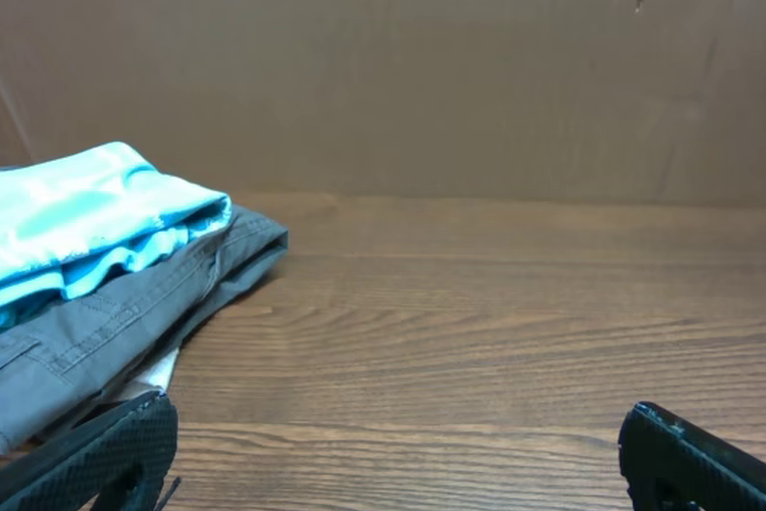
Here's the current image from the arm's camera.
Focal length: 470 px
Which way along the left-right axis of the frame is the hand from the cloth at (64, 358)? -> right
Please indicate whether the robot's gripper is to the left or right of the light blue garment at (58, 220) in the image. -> right
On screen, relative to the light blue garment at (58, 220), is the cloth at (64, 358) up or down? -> down
